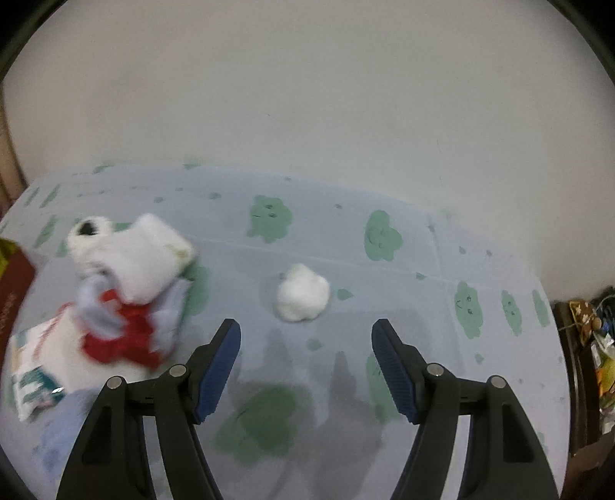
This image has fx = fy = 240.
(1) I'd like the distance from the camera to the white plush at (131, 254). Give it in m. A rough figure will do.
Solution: 0.13 metres
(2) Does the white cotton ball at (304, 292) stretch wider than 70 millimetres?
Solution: No
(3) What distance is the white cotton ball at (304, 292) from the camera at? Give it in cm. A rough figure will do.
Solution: 18 centimetres
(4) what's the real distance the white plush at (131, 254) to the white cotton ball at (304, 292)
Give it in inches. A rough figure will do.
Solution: 5 inches
